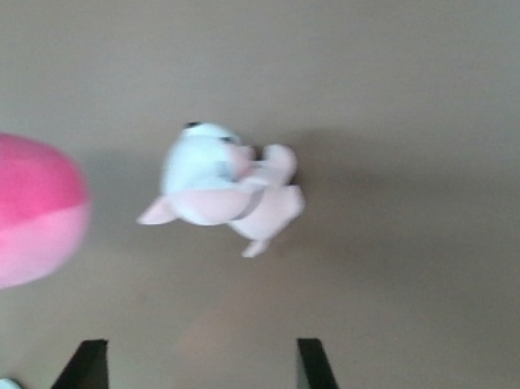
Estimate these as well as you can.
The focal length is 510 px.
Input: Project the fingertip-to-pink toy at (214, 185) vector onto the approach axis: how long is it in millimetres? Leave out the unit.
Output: 370
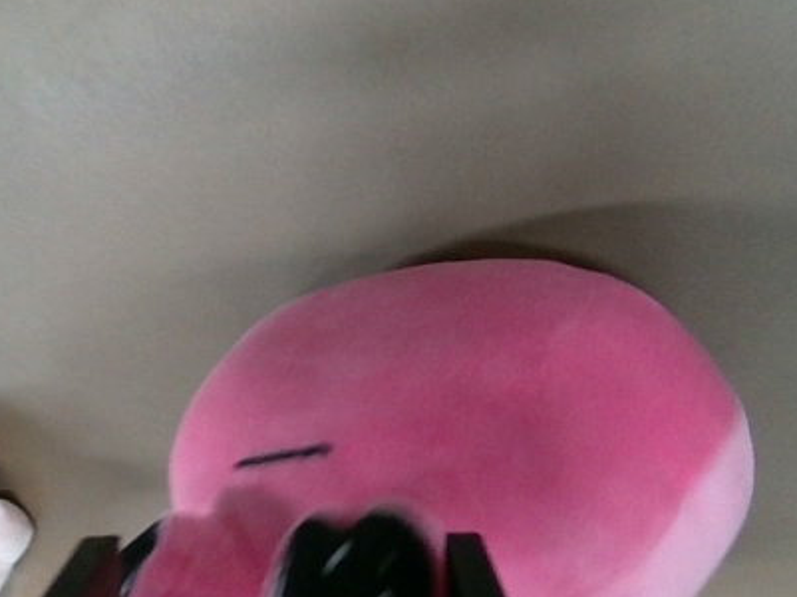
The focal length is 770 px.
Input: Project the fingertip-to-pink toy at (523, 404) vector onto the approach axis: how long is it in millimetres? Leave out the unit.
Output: 25
